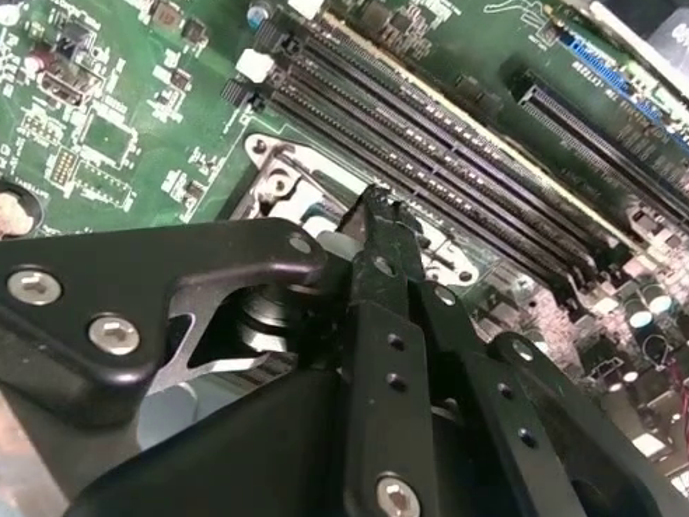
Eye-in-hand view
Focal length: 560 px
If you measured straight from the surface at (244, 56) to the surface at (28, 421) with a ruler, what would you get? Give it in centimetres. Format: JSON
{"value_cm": 12}
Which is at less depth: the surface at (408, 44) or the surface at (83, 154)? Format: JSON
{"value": "surface at (408, 44)"}
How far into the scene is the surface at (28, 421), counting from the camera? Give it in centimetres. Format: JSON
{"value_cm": 7}
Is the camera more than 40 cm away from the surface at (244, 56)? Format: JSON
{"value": false}
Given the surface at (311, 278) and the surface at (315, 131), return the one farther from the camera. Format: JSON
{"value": "surface at (315, 131)"}
